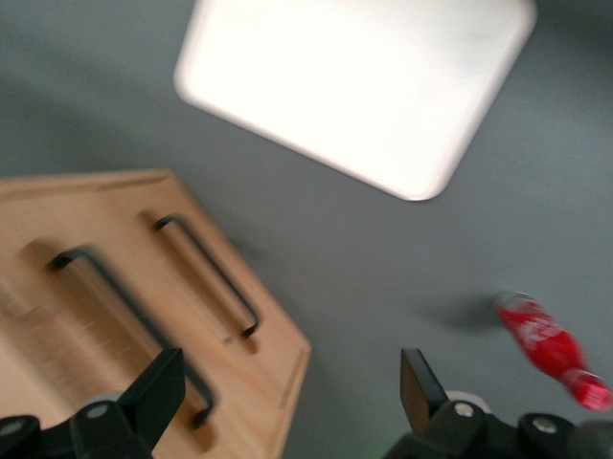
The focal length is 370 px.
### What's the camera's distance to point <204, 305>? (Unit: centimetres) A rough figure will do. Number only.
42

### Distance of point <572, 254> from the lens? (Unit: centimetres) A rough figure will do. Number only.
49

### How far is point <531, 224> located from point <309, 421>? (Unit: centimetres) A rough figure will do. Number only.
45

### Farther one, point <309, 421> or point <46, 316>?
point <309, 421>

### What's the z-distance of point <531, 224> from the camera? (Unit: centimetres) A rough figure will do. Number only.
49

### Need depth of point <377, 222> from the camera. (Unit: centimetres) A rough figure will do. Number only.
52

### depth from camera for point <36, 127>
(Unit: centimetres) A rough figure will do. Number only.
55

